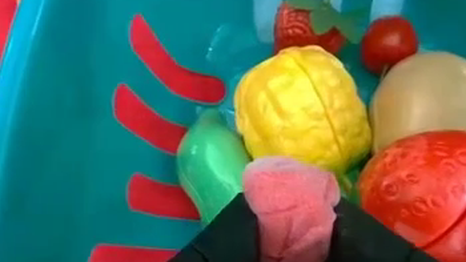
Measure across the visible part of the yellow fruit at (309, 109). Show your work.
Actual size ≈ 4.6 cm
Endpoints: (236, 109), (365, 109)
Size in pixels = 365 - 236 = 129 px
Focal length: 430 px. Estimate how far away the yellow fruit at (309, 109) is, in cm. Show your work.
Depth = focal length * actual size / size in pixels = 430 * 4.6 / 129 = 15.3 cm
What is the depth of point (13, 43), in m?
0.10
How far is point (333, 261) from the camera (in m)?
0.08
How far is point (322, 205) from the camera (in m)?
0.09
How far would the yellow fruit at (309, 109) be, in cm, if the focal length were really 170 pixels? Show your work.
Depth = focal length * actual size / size in pixels = 170 * 4.6 / 129 = 6.1 cm
